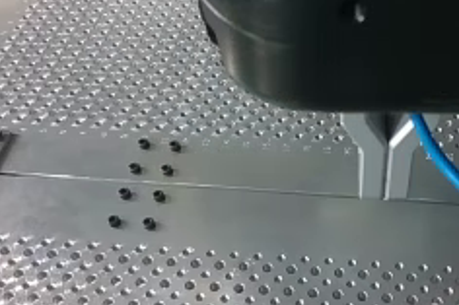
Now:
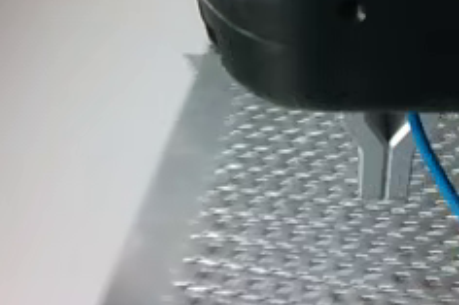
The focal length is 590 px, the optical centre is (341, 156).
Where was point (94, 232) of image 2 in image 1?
out of view
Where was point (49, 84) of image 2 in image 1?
out of view
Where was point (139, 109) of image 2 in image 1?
out of view
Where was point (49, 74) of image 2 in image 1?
out of view
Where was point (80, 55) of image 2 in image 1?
out of view
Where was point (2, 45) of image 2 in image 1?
out of view
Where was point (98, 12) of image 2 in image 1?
out of view
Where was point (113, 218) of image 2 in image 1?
out of view
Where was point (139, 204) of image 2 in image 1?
out of view
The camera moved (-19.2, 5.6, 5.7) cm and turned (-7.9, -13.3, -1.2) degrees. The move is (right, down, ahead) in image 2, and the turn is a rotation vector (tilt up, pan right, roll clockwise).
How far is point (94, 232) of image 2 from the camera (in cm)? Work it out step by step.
In image 1: out of view, so can't triangulate
Estimated depth: about 47.2 cm
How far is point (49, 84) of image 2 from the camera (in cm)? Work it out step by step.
In image 1: out of view, so can't triangulate
Estimated depth: about 58.0 cm
